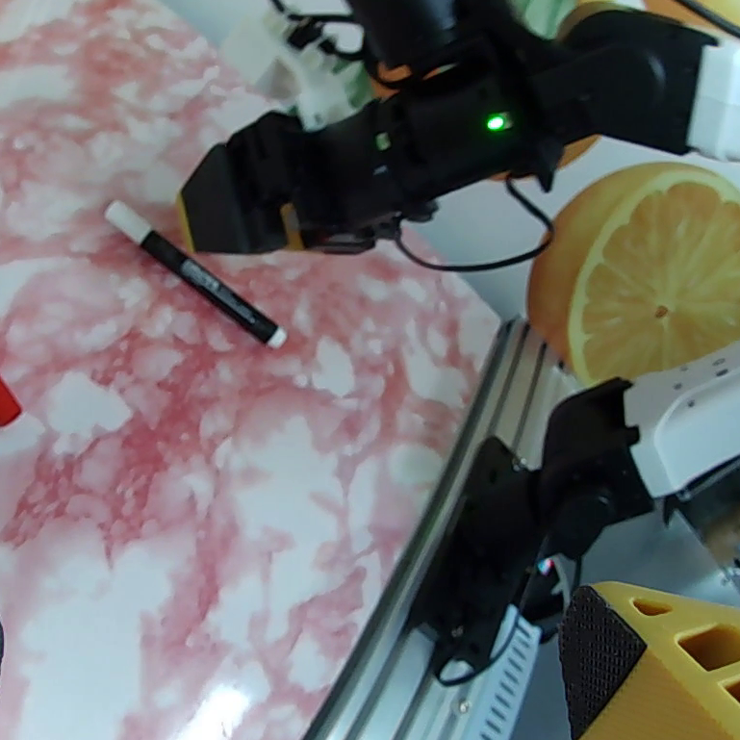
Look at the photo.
Does the black-barrelled pen seen at (x=203, y=282) lie on the left-hand or right-hand side of the gripper? Answer: left
How far is it, along the gripper's heading, from the fingertips to the black-barrelled pen seen at (x=203, y=282), in m? Answer: 0.322
